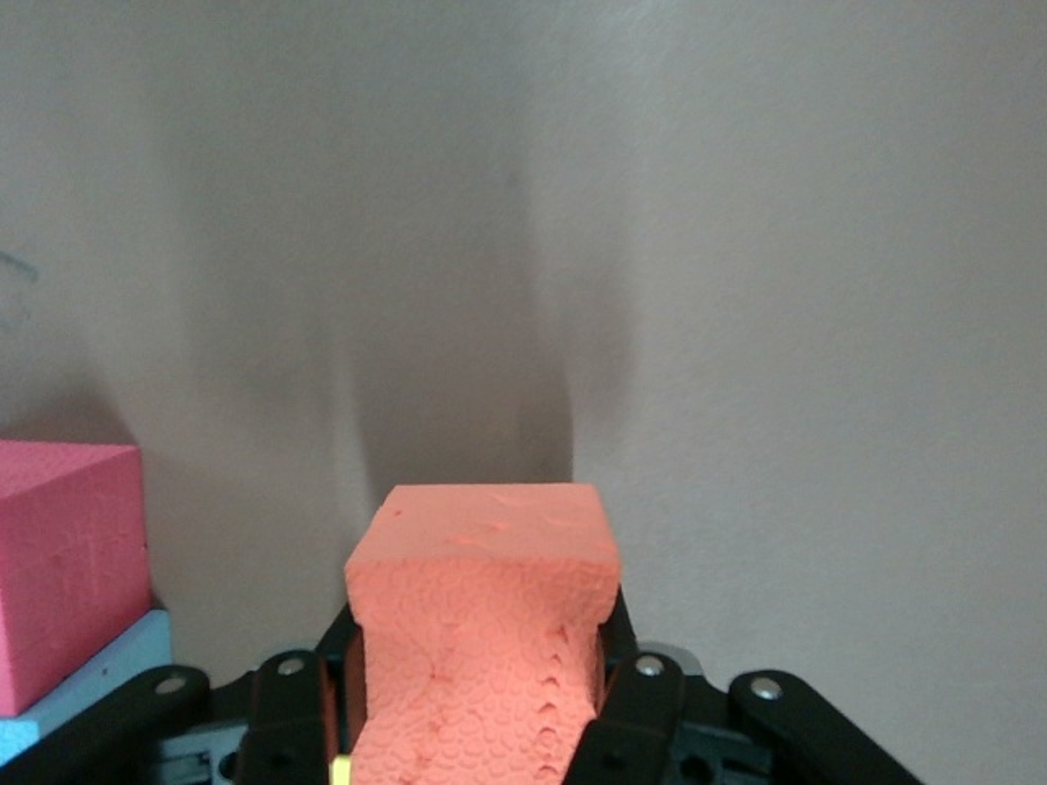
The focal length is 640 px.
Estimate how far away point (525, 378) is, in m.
0.208
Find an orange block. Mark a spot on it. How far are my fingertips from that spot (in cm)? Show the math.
Where the fingertips would meet: at (488, 639), depth ≈ 16.4 cm
Orange block: at (481, 558), depth ≈ 13.1 cm
Forward = object depth - fingertip depth = 13.1 - 16.4 = -3.3 cm
Right of the fingertips ≈ 0.1 cm
Down from the fingertips ≈ -3.0 cm
Straight-line distance = √(forward² + right² + down²) = √((-3.3)² + 0.1² + (-3.0)²) = 4.5 cm
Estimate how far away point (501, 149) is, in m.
0.196
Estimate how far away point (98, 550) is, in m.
0.197
